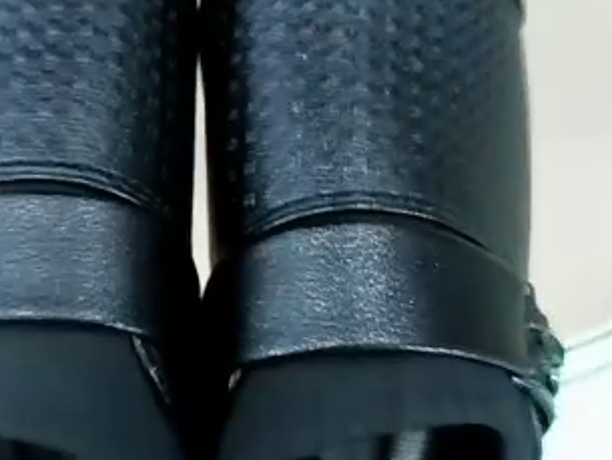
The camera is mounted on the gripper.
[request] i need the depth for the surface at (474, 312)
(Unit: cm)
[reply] About 12 centimetres.
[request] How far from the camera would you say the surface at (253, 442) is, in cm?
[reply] I'd estimate 11 centimetres.
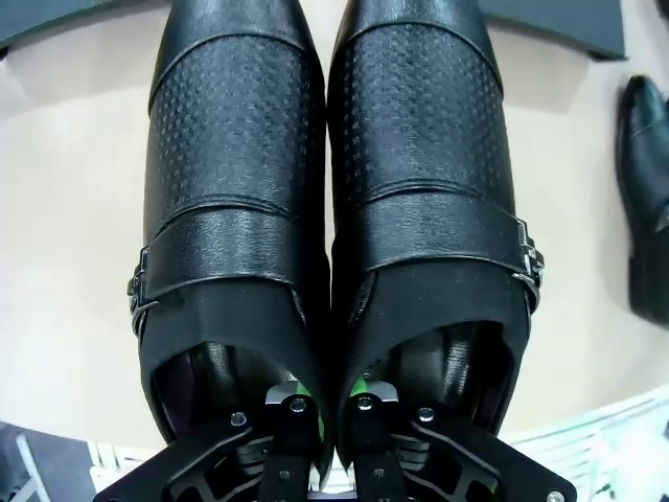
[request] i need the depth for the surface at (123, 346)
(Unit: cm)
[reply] About 29 centimetres.
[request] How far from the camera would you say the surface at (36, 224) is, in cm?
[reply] I'd estimate 27 centimetres.
